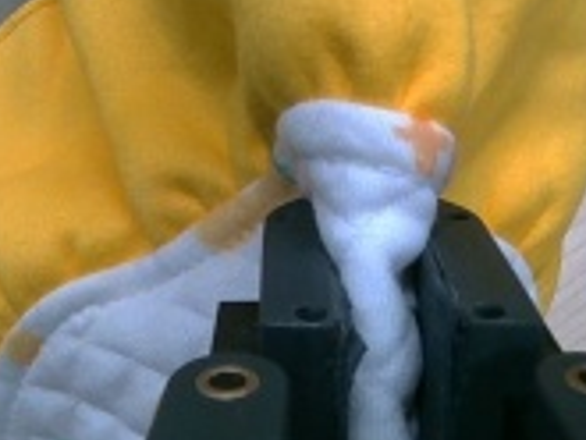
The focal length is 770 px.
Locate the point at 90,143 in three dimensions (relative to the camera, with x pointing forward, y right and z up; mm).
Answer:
(144, -38, 14)

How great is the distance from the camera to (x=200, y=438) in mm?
63

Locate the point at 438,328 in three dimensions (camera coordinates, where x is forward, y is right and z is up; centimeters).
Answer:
(8.2, 1.5, -1.1)

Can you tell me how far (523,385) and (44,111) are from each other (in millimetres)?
115

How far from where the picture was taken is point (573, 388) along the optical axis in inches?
2.75

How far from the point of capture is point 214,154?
117 millimetres

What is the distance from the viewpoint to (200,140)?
0.386 feet

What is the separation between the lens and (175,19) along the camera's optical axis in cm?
11.5

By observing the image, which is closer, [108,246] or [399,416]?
[399,416]

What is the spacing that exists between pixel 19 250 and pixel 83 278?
0.014m

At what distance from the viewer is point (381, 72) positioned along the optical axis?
83mm

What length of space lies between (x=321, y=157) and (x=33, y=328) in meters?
0.064

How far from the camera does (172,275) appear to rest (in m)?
0.114

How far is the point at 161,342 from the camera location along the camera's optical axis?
0.364 feet

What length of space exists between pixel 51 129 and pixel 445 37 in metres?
0.093

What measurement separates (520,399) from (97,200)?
0.275 feet

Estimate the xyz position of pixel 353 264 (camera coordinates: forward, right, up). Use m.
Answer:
(0.085, 0.007, -0.005)

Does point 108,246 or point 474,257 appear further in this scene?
point 108,246

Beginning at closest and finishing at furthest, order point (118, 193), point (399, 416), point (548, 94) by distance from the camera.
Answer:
point (399, 416)
point (548, 94)
point (118, 193)

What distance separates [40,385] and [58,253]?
0.85 inches

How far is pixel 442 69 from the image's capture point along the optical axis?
0.277 ft

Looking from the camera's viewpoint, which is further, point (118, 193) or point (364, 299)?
point (118, 193)

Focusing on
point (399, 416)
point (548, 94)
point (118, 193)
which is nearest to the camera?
point (399, 416)
